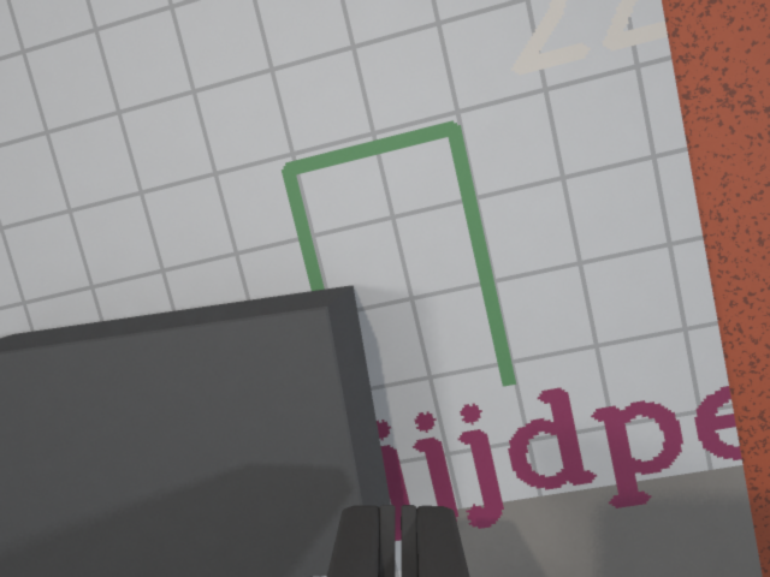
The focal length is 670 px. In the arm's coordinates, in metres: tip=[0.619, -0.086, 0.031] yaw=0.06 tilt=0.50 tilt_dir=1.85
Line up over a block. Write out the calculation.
Block: pixel (188, 441)
Going straight down, the gripper lands at: (422, 414)
Offset right in the picture ≈ -0.043 m
Offset up in the picture ≈ 0.003 m
Picture right, in the arm's axes = (cos(yaw), sin(yaw)) = (cos(0.06), sin(0.06)) = (0.998, 0.060)
Picture up, in the arm's axes = (-sin(yaw), cos(yaw)) = (-0.060, 0.998)
Move = offset right * picture right + offset up * picture up = -0.043 * (0.998, 0.060) + 0.003 * (-0.060, 0.998) = (-0.043, 0.000) m
Target = tip + move = (0.619, -0.086) + (-0.043, 0.000) = (0.576, -0.086) m
Length of the move = sqrt((-0.043)^2 + 0.000^2) = 0.043 m
Lined up before the move (within 0.02 m)? 0.043 >= 0.02, so no
